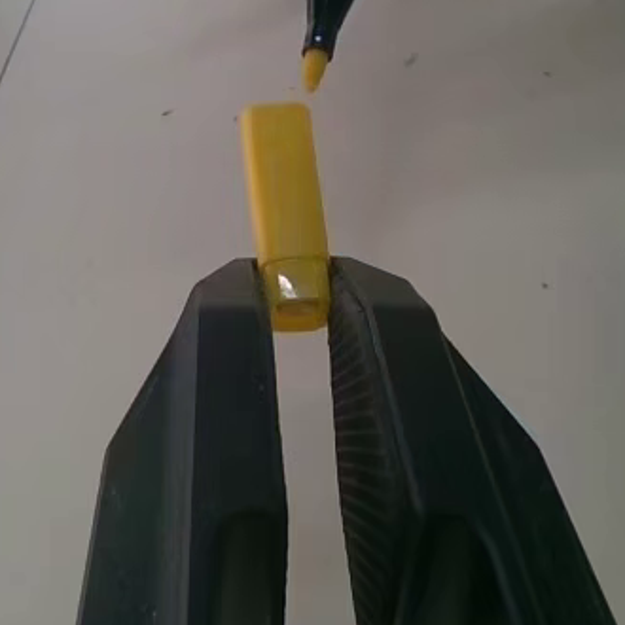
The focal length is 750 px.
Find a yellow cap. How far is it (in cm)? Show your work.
Location: (279, 137)
Edge pixels: (273, 104), (301, 330)
Apparent size = √((301 − 273)² + (330 − 104)²) = 228 px
Actual size ≈ 3.3 cm
Depth = focal length × actual size / apparent size = 750 × 3.3 / 228 = 10.9 cm
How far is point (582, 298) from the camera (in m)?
0.13
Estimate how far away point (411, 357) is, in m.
0.07
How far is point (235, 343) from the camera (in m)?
0.08
